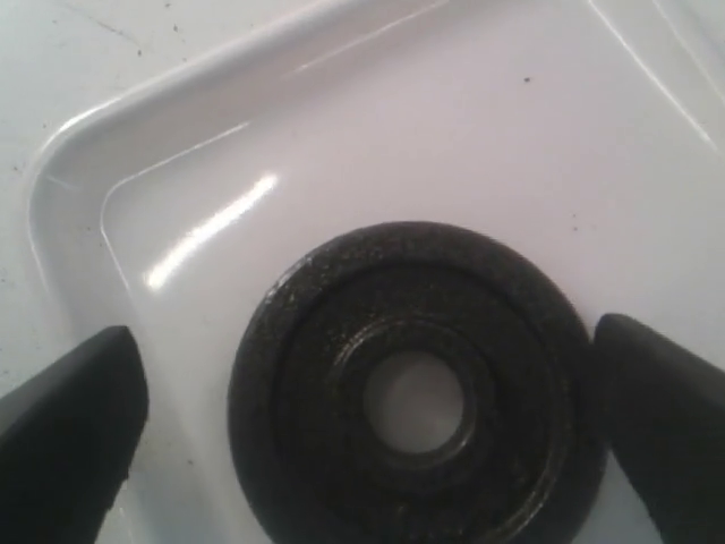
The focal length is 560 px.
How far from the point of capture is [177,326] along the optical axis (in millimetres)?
160

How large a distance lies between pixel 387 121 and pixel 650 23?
0.294 ft

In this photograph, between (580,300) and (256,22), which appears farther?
(256,22)

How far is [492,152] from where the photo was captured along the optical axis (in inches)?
6.59

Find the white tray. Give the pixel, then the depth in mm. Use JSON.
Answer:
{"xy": [228, 149], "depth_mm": 173}

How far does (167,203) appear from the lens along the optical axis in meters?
0.17

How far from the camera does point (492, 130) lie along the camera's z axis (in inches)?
6.66

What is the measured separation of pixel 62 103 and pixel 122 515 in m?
0.12

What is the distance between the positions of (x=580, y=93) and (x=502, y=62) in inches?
1.00

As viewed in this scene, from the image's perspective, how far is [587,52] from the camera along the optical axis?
6.88 inches

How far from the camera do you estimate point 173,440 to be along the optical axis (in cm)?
15.2

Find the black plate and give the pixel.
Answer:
[414,391]

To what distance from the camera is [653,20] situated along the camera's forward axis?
0.585 ft

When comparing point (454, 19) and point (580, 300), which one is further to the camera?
point (454, 19)

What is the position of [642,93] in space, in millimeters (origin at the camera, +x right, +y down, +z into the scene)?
(85, -46, 171)

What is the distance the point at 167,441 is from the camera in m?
0.15

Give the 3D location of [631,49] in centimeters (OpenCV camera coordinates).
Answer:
(8.4, -6.1, 17.5)

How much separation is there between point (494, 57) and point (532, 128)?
0.03 meters
